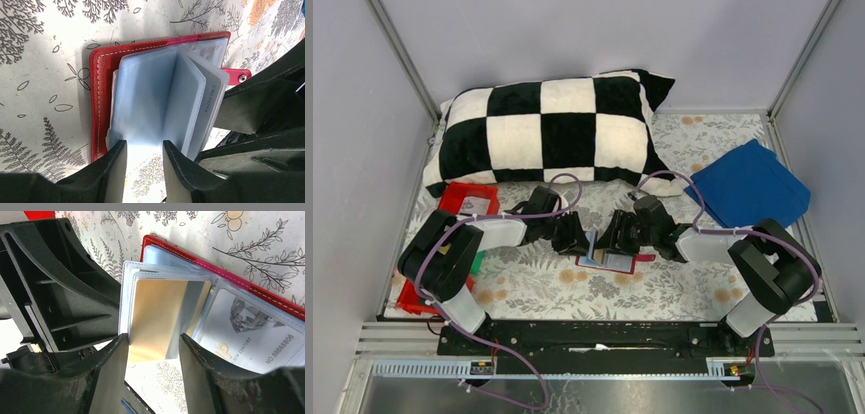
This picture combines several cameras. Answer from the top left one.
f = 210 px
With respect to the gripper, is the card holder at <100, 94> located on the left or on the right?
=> left
